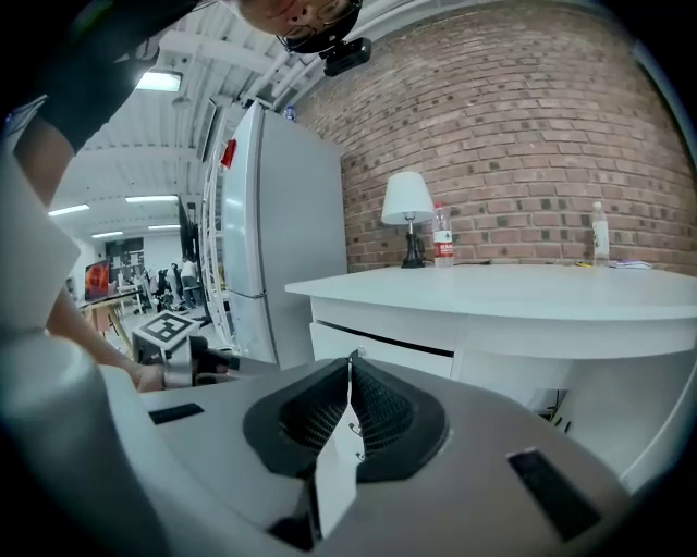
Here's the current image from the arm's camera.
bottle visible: YES.
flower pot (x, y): Not in frame.
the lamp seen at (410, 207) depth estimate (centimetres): 51.7
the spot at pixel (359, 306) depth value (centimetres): 29.3
